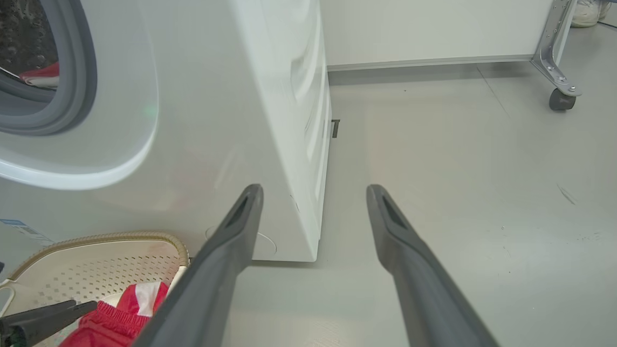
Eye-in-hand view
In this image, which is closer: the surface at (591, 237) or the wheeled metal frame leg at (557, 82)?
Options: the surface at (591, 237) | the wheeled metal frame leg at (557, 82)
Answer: the surface at (591, 237)
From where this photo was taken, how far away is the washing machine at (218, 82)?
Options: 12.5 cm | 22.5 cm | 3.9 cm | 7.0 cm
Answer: 22.5 cm
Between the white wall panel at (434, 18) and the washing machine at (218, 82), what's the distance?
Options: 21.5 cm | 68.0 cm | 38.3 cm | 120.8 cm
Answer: 68.0 cm
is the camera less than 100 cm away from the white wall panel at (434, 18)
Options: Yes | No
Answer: Yes
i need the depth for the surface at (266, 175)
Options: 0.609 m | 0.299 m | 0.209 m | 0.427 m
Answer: 0.299 m
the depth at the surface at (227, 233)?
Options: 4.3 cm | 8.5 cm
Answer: 8.5 cm
